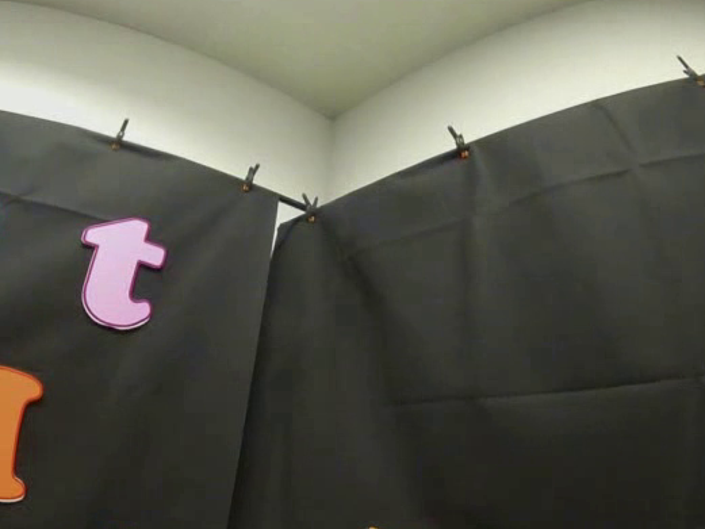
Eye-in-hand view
Query: What is the distance between the camera and pixel <619, 376>?
Result: about 45.6 centimetres
Query: What is the distance between the camera and pixel <567, 348>?
Result: about 52.6 centimetres
Query: What is the distance between the camera and pixel <137, 501>?
Result: about 60.9 centimetres
Query: What is the distance between the camera and pixel <69, 141>?
Result: about 81.0 centimetres
Query: What is the distance between the camera and pixel <318, 103>?
Result: about 259.4 centimetres
